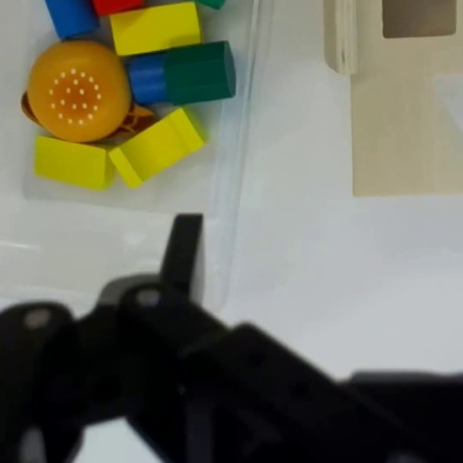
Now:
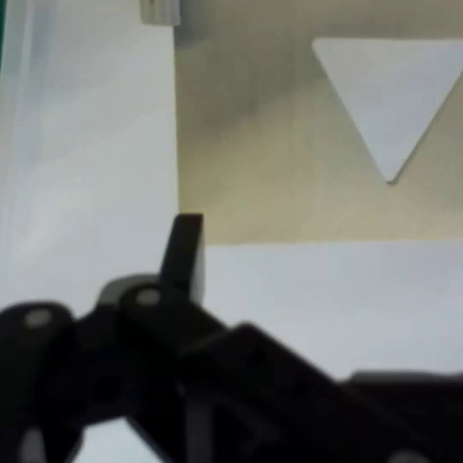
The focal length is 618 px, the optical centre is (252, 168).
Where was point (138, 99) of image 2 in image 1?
[302, 112]
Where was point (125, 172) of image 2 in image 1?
[293, 162]
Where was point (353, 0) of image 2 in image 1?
[454, 53]
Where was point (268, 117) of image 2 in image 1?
[406, 122]
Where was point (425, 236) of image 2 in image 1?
out of view
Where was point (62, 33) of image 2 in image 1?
[252, 70]
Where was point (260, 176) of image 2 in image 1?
[401, 156]
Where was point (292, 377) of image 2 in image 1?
on the gripper
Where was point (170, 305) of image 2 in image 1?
on the gripper
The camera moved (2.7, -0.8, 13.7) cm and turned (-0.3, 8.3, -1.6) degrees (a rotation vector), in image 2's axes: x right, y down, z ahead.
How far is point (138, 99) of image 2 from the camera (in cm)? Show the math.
In image 1: (302, 112)
Lens distortion: small
Corrected for the turn = (302, 112) rotated by (0.3, -8.3, 1.6) degrees = (214, 109)
Shift in x = 214 - 138 = 76 px
Pixels from centre = 214 - 252 = -38 px
Depth = (focal length * move right - pixels from centre * move ahead) / shift = (618 * 2.7 - (-38) * 13.7) / 76 = (1668.6 - (-520.6)) / 76 = 2189.2 / 76 = 28.8 cm
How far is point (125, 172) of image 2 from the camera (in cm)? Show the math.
In image 1: (293, 162)
Lens distortion: small
Corrected for the turn = (293, 162) rotated by (0.3, -8.3, 1.6) degrees = (204, 159)
Shift in x = 204 - 125 = 79 px
Pixels from centre = 204 - 252 = -48 px
Depth = (focal length * move right - pixels from centre * move ahead) / shift = (618 * 2.7 - (-48) * 13.7) / 79 = (1668.6 - (-657.6)) / 79 = 2326.2 / 79 = 29.4 cm
